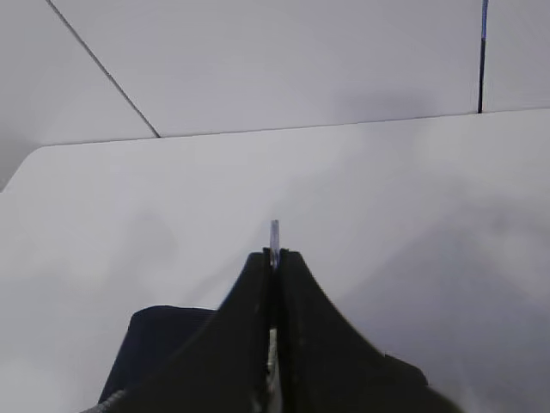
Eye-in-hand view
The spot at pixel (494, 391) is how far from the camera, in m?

Looks like 0.295 m.

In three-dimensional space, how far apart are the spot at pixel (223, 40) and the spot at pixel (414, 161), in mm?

Straight line: 229 mm.

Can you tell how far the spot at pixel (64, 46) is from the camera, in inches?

Maybe 19.2 in.

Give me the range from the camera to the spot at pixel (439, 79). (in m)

It's 0.412 m away.

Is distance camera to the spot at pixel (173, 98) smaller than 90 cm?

yes

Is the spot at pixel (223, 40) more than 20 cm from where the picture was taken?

yes

